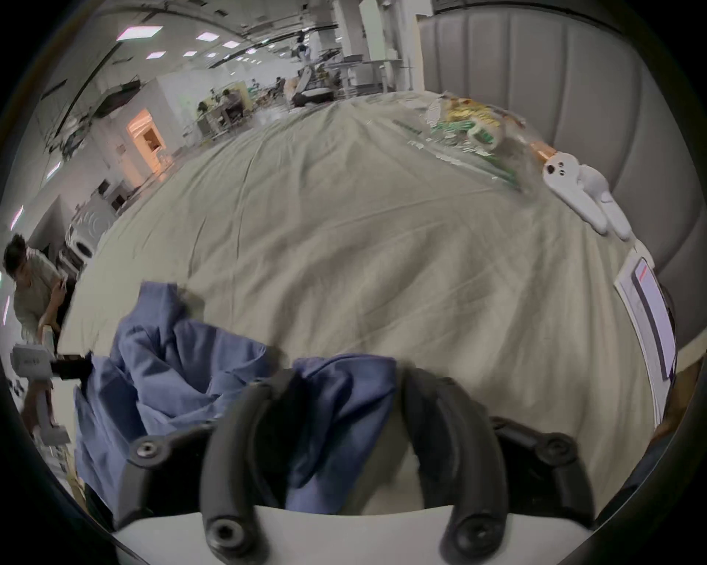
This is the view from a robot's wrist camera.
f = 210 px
the spot at [303, 263] depth value (mm): 155
the spot at [443, 121] to the spot at [424, 181] dist (mm): 158
the spot at [349, 141] camera distance (mm): 273
the spot at [366, 466] depth value (mm): 81
distance camera to the spot at [443, 121] (mm): 232
